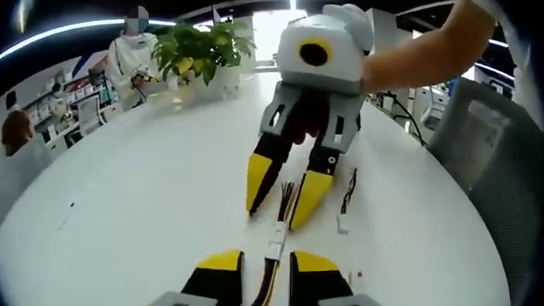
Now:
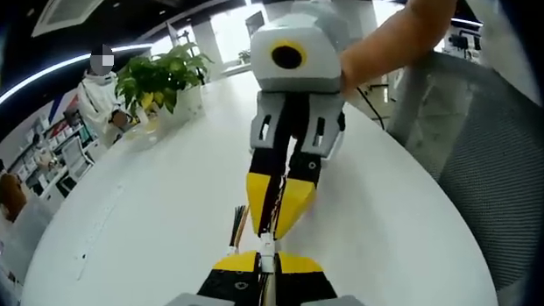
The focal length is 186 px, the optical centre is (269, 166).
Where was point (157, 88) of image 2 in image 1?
[198, 56]
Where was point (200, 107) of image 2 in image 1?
[236, 88]
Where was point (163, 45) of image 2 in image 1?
[203, 27]
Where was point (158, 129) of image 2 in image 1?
[185, 99]
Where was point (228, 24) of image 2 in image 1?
[269, 23]
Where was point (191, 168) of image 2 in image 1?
[223, 138]
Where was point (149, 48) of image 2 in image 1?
hidden
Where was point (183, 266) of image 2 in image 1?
[203, 240]
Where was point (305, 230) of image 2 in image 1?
[363, 219]
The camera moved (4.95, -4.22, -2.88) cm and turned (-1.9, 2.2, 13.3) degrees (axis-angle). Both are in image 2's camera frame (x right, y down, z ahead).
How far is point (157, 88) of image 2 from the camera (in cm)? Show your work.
In image 1: (198, 56)
Lens distortion: too large to triangulate
Depth by eye ≈ 49.4 cm
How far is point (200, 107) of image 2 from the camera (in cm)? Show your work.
In image 1: (236, 88)
Lens distortion: too large to triangulate
Depth by eye ≈ 63.1 cm
